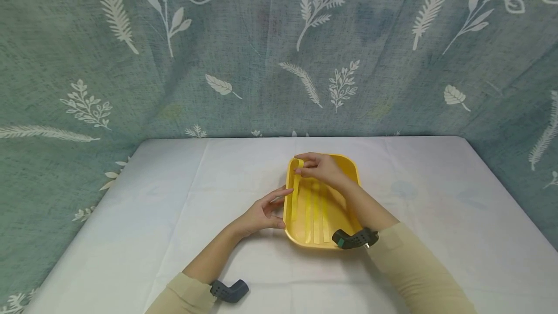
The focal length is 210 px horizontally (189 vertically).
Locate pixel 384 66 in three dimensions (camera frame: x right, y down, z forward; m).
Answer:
(0.230, -0.241, 0.508)

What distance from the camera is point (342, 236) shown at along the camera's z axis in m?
0.36

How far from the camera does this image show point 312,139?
0.68m

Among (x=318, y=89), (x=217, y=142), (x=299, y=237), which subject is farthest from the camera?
(x=217, y=142)

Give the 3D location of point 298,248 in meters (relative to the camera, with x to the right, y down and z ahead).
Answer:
(0.019, 0.211, 0.433)

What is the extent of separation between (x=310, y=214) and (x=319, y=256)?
9.7cm

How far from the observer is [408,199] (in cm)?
50.9

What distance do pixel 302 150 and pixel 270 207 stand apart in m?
0.24

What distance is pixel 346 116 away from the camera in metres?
0.62

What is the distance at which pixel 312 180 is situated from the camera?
53.6cm

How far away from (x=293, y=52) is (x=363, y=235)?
1.425ft

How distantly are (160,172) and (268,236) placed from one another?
1.196ft

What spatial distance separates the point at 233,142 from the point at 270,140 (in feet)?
0.39

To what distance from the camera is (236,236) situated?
0.41 metres

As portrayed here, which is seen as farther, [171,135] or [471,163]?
[171,135]

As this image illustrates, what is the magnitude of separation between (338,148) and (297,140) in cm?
13.3

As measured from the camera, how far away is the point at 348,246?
35.6 centimetres

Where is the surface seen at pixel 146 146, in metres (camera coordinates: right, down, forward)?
(-0.446, -0.034, 0.656)

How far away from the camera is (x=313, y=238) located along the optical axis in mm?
443

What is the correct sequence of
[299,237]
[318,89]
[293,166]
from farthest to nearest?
[318,89]
[293,166]
[299,237]

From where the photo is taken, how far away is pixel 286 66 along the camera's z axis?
49.5 centimetres

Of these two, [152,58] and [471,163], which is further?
[471,163]
